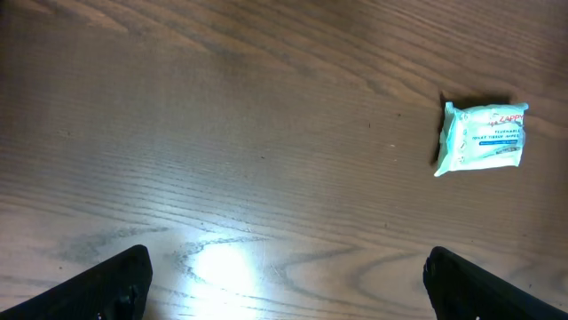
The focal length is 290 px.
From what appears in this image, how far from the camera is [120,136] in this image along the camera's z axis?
0.898ft

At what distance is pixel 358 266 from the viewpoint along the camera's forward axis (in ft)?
1.168

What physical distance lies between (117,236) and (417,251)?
35.2 centimetres

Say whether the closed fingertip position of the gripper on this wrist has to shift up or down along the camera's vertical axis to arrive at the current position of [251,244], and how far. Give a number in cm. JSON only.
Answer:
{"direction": "down", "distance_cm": 5.9}

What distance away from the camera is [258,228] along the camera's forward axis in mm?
320

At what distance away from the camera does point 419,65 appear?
12.86 inches

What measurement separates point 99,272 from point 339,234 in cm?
29.5

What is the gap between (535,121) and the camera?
376 mm

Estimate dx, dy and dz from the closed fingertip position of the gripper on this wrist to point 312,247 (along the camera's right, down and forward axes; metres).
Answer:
(0.032, 0.068, 0.243)

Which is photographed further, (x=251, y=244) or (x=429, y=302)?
(x=429, y=302)

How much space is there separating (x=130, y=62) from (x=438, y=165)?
1.151 feet

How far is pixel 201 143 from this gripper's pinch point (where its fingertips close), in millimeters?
219

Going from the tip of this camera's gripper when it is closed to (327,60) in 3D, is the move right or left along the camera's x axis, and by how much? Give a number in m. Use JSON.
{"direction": "right", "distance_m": 0.045}

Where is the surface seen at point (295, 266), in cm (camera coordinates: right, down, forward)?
(1.1, 12.3, 33.7)

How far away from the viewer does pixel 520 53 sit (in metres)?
0.353

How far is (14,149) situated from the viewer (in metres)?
0.257

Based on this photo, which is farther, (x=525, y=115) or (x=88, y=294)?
(x=525, y=115)

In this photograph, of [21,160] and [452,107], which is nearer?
[21,160]

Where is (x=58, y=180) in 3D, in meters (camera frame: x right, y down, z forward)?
(-0.215, 0.018, 0.268)

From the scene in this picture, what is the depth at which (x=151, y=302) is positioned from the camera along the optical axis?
12.16 inches

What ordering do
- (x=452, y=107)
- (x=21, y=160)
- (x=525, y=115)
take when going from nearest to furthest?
(x=21, y=160) < (x=452, y=107) < (x=525, y=115)

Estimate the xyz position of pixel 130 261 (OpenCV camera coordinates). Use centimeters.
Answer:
(-4.8, 3.1, 8.9)

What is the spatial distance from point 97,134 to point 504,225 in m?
0.509

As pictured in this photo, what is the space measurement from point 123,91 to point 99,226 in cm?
13.5

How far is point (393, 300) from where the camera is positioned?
0.377 meters

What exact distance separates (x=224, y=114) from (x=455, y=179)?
296 mm

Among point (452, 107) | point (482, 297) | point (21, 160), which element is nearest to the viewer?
point (482, 297)
